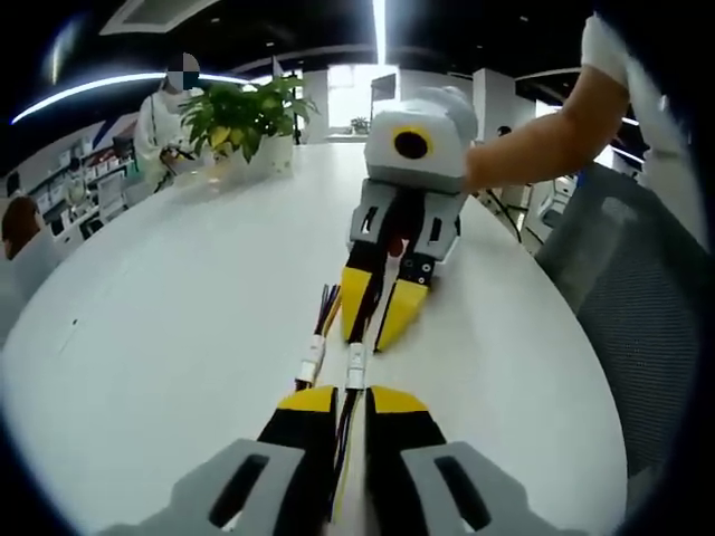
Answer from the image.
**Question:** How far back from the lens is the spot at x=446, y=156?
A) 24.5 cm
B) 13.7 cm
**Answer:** B

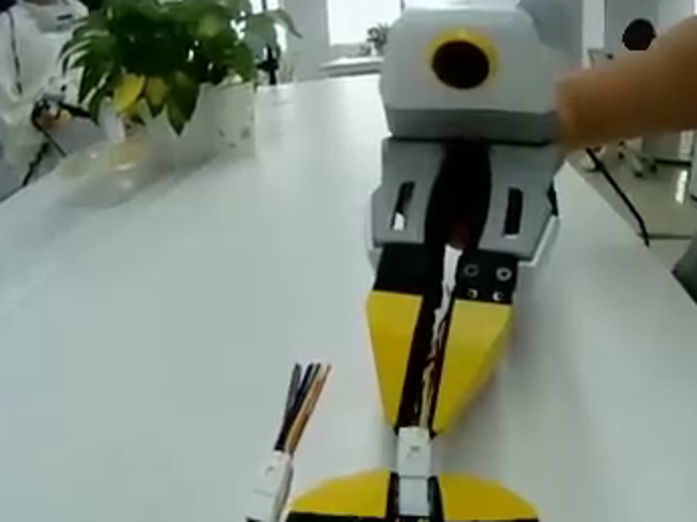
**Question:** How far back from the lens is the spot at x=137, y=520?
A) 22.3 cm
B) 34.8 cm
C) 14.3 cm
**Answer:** C

